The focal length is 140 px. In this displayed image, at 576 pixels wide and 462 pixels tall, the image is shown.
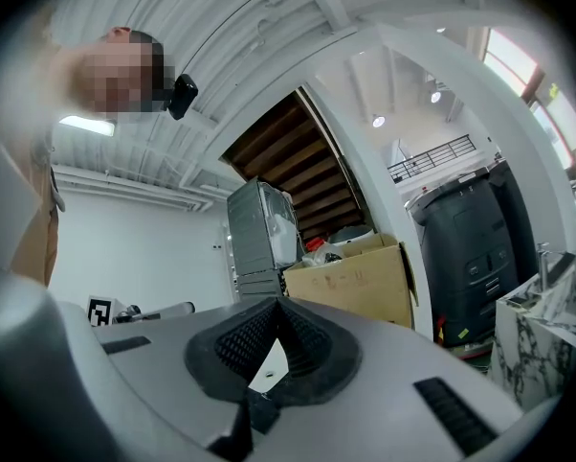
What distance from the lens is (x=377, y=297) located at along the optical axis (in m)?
0.475

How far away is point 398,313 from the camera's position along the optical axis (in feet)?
1.431

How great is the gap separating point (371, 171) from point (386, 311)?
692 mm

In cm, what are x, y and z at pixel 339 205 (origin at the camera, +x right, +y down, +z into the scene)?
(84.9, -41.7, 230.3)

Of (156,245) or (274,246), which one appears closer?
(274,246)

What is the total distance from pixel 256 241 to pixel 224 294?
2.100 meters

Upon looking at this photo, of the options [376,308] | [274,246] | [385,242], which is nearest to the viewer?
[376,308]

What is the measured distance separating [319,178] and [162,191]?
2.463m

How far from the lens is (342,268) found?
0.538 meters

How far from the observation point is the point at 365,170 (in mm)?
766

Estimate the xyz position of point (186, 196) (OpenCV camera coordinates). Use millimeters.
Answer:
(-1733, -592, 2096)

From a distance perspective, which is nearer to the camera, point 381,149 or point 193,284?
point 193,284

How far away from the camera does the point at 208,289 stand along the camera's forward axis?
2387 millimetres

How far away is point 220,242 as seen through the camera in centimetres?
291.2

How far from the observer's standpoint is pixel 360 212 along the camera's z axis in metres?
2.284

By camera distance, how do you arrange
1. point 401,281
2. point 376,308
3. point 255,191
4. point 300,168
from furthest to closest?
point 300,168, point 255,191, point 376,308, point 401,281

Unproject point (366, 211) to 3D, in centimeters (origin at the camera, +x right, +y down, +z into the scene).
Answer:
(133.9, -32.7, 227.4)

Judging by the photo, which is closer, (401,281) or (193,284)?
(401,281)

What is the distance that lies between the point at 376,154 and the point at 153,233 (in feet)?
10.188

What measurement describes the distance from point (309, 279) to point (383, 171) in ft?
2.252

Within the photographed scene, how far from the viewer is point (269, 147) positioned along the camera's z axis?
173.5cm

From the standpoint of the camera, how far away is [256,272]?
1.172 m

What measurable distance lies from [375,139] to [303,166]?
4.901 metres
